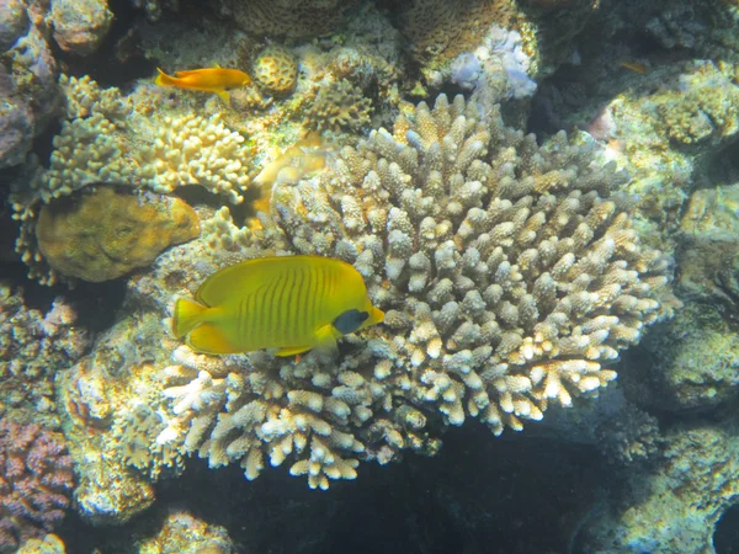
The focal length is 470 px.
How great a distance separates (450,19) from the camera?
396 cm

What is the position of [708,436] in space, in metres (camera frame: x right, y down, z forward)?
(3.86, 1.81, 5.34)

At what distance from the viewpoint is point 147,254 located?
11.2ft

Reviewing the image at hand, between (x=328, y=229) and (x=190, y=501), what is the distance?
3.06 metres

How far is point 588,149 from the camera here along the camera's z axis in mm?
3764

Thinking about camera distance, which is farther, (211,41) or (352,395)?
(211,41)

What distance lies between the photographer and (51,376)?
15.3 ft

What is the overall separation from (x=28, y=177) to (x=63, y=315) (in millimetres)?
1514

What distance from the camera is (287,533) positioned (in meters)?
4.45

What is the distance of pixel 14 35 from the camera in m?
3.09

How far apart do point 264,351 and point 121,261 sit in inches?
55.3

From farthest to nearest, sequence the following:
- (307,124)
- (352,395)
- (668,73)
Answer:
1. (668,73)
2. (307,124)
3. (352,395)

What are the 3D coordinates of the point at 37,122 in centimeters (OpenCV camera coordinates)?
(-228, -106, 323)

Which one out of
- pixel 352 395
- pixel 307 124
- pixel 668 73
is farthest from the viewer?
pixel 668 73

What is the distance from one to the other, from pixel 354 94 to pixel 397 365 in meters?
2.13

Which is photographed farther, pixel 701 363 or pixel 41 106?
pixel 701 363

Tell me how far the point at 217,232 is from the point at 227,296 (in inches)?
71.2

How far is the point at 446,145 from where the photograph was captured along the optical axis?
328 centimetres

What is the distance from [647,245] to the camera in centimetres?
416

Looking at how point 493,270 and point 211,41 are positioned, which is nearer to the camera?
point 493,270

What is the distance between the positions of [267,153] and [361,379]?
1.99 meters

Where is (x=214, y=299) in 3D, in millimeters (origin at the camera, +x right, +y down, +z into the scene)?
(-582, 86, 1770)

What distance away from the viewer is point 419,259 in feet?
9.31
